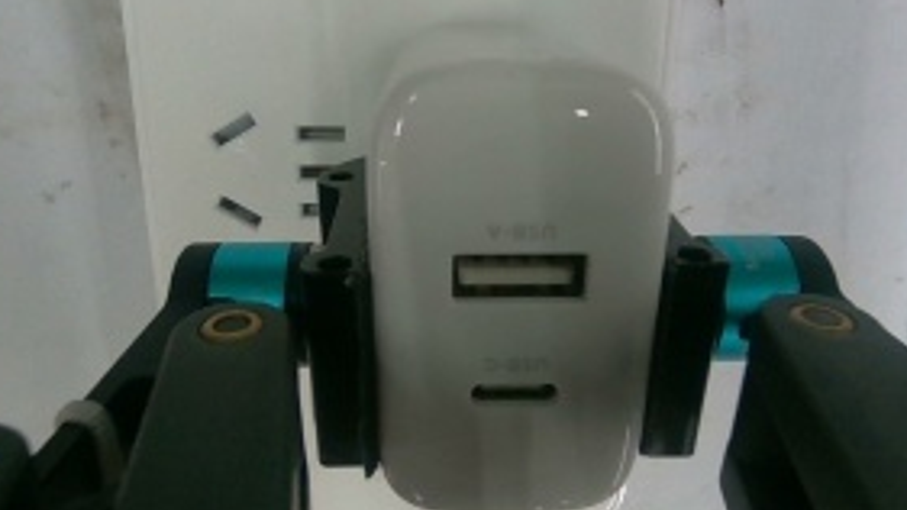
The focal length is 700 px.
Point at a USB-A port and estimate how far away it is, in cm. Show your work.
Location: (489, 275)
Opposite edges: (453, 275), (582, 275)
Apparent size = 582 - 453 = 129 px
Physical size ≈ 1.6 cm
Depth = focal length * physical size / apparent size = 700 * 1.6 / 129 = 8.7 cm
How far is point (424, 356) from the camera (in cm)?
8.8
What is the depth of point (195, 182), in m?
0.116
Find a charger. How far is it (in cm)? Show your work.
Location: (521, 143)
Opposite edges: (372, 271), (660, 271)
Apparent size = 660 - 372 = 288 px
Physical size ≈ 3.5 cm
Depth = focal length * physical size / apparent size = 700 * 3.5 / 288 = 8.5 cm
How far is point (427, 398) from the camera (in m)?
0.090
